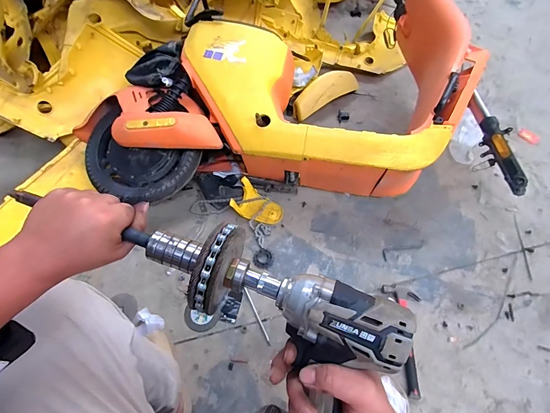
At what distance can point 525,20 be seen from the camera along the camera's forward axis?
1.56m

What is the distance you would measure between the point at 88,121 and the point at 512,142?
153.4 cm

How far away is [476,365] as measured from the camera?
817 millimetres

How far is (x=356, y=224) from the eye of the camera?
1.05m

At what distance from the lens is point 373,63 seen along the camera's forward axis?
1.42 m

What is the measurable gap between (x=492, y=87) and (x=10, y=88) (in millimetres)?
1827

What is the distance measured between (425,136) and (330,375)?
0.74 meters

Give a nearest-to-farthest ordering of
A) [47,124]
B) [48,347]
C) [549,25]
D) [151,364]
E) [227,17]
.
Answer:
[48,347], [151,364], [47,124], [227,17], [549,25]

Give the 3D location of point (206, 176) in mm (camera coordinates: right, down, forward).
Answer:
(-240, -104, 1122)

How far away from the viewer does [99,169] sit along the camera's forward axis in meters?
1.05

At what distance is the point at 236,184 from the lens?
44.40 inches

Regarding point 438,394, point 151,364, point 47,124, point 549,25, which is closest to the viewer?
point 151,364

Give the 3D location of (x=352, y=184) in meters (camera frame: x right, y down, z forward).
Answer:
(0.253, -0.073, 1.049)

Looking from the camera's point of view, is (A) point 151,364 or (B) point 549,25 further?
(B) point 549,25

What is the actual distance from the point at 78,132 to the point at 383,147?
38.49 inches

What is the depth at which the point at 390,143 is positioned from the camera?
852 millimetres

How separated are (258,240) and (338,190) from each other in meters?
0.33

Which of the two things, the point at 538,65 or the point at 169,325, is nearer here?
the point at 169,325

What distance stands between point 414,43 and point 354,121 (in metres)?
0.33

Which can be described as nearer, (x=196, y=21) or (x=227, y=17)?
(x=196, y=21)

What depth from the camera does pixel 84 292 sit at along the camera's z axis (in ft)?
1.65

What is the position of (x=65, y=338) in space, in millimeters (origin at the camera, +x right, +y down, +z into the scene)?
(-289, 182, 444)

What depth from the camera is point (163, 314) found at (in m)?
0.91
